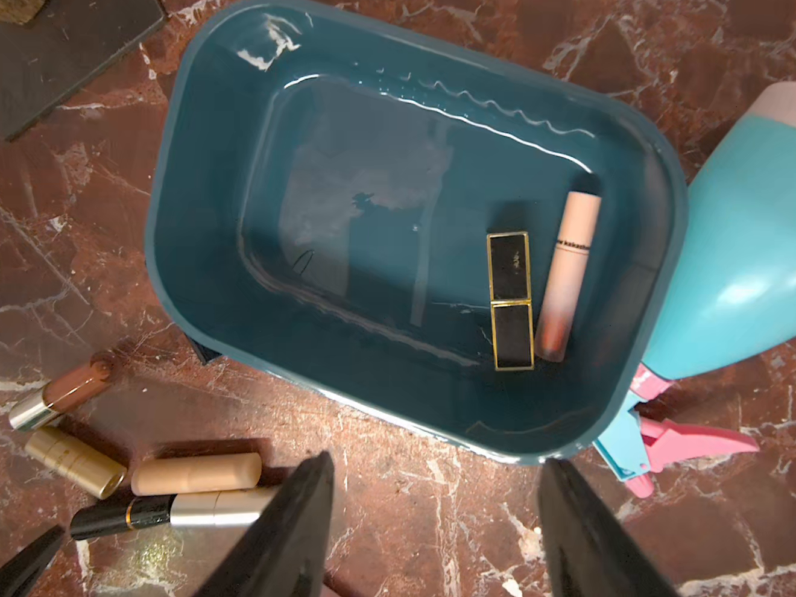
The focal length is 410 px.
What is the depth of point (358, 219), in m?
0.256
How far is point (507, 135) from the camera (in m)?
0.240
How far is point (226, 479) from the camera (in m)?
0.270
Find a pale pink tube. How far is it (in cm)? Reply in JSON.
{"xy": [581, 214], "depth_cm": 22.5}
